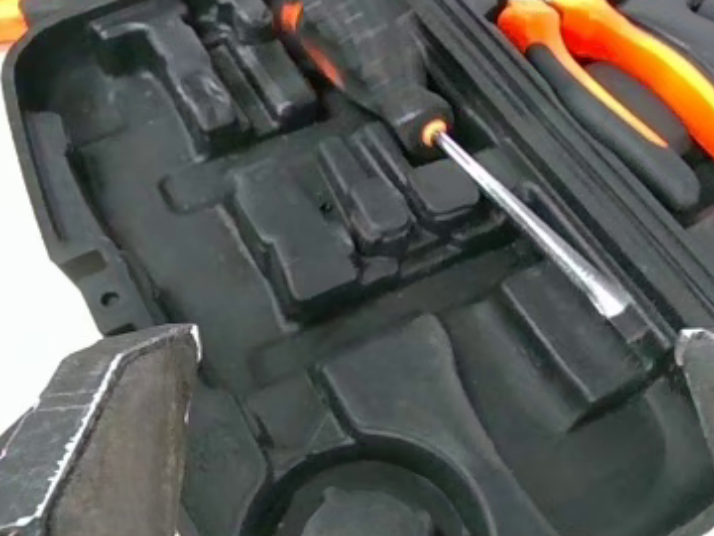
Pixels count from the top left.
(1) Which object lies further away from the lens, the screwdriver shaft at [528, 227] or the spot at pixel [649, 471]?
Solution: Probably the screwdriver shaft at [528, 227].
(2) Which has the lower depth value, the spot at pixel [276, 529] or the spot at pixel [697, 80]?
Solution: The spot at pixel [276, 529], it seems.
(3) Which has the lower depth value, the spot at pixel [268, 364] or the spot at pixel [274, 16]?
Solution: Closer: the spot at pixel [268, 364]
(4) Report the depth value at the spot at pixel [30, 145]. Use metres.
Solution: The spot at pixel [30, 145] sits about 0.245 meters away.
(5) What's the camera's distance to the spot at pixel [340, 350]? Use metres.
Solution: Maybe 0.210 meters.
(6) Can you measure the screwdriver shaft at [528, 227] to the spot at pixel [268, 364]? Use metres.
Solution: I get 0.084 meters.
